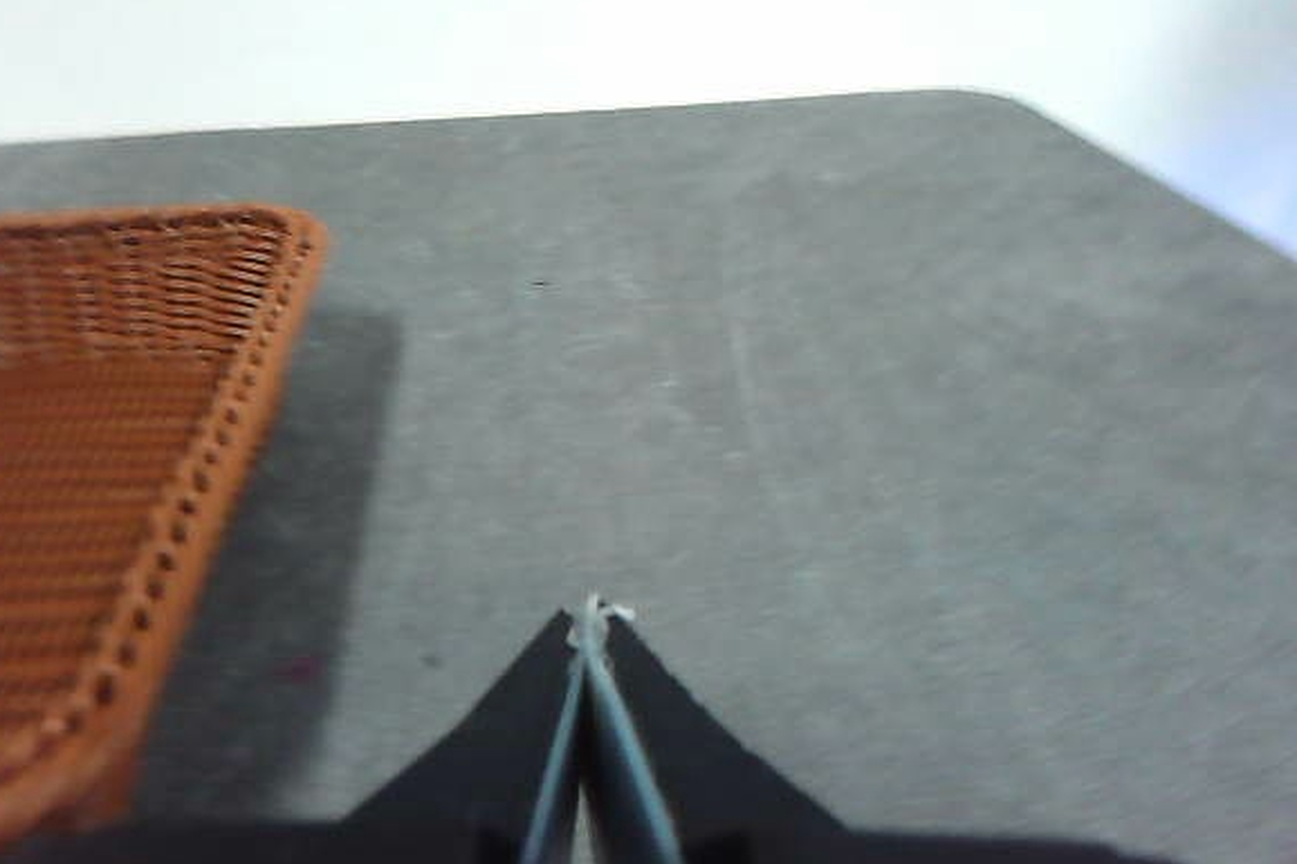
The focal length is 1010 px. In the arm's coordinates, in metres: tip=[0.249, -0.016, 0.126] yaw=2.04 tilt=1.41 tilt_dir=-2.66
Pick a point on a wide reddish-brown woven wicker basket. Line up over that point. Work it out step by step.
Wide reddish-brown woven wicker basket: at (41, 510)
Where the gripper would land: below the image
Error right in the image ≈ -0.187 m
Error up in the image ≈ 0.175 m
Image right, in the arm's axes = (cos(yaw), sin(yaw)) = (cos(2.04), sin(2.04)) = (-0.452, 0.892)
Image up, in the arm's axes = (-sin(yaw), cos(yaw)) = (-0.892, -0.452)
Move = error right × image right + error up × image up = -0.187 × (-0.452, 0.892) + 0.175 × (-0.892, -0.452) = (-0.072, -0.246) m
New position = tip + move = (0.249, -0.016) + (-0.072, -0.246) = (0.177, -0.262) m
Length of the move = √((-0.072)² + (-0.246)²) = 0.256 m
Lined up before the move (within 0.02 m)? 0.256 ≥ 0.02, so no
